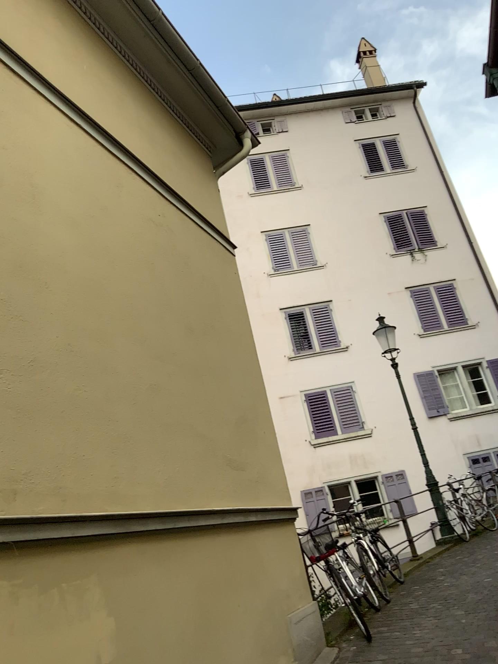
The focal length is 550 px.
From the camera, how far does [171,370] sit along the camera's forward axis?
4.09m

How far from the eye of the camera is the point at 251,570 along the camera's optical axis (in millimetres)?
4172

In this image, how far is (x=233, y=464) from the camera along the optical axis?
14.9 feet

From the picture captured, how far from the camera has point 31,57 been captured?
12.5 ft

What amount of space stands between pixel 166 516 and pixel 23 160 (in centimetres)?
230

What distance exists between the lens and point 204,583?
3533 millimetres

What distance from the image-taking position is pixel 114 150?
4.49m

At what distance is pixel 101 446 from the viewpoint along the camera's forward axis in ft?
10.1

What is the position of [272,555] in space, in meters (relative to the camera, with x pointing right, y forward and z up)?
(0.19, 4.61, -1.87)

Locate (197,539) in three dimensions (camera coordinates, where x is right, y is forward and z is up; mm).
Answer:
(-345, 3627, -1369)

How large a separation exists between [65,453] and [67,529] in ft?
1.25

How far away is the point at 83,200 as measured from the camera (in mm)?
3791

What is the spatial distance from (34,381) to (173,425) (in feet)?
4.19

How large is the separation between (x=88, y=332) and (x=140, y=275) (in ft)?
3.07

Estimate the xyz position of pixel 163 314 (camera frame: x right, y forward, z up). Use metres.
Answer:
(-0.67, 4.29, 0.13)

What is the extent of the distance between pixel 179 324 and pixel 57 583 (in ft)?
7.66

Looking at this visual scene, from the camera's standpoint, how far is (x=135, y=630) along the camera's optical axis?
111 inches

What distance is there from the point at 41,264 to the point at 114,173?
1.46m
